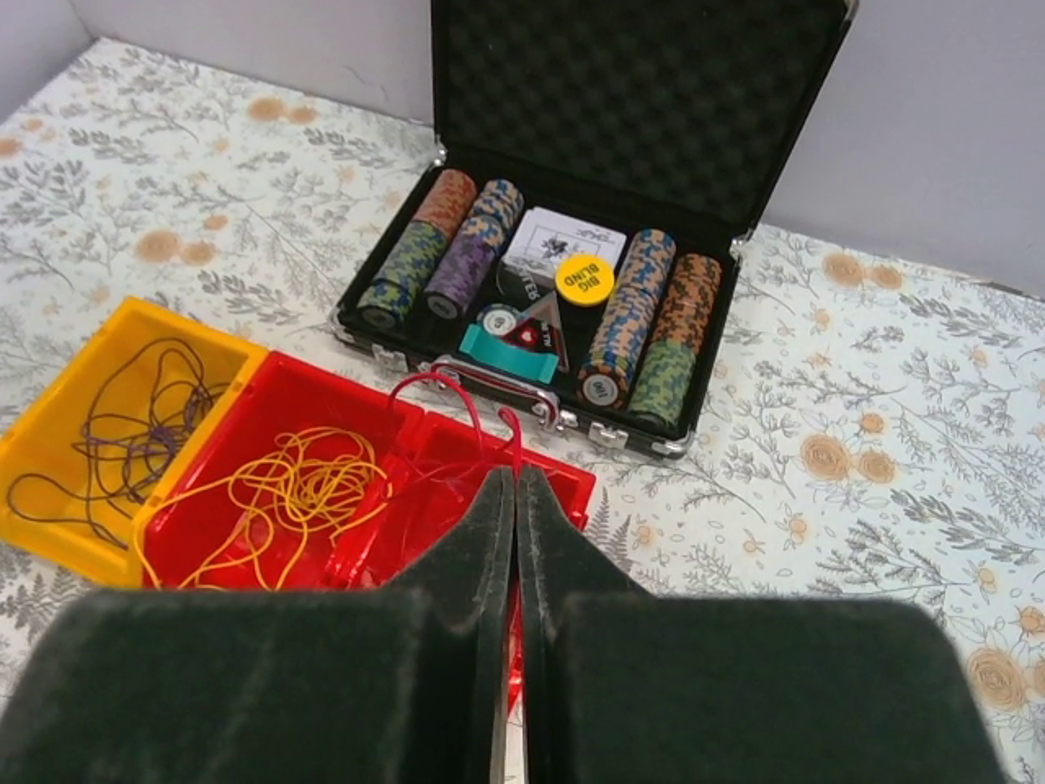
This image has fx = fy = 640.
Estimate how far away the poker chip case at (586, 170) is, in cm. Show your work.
Actual size ≈ 29.9 cm
Edges: (435, 114), (750, 232)
Size in the image = √((750 - 435)² + (232 - 114)²) = 336 px
Distance = focal length · actual size / size in the image = 640 · 29.9 / 336 = 57.0 cm
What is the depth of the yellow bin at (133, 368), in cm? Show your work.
Actual size ≈ 18.1 cm
Edges: (44, 558), (177, 316)
Size in the image = √((177 - 44)² + (558 - 316)²) = 276 px
Distance = focal length · actual size / size in the image = 640 · 18.1 / 276 = 42.0 cm
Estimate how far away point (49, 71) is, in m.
0.716
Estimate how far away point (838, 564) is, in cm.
46.5
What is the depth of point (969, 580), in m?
0.463
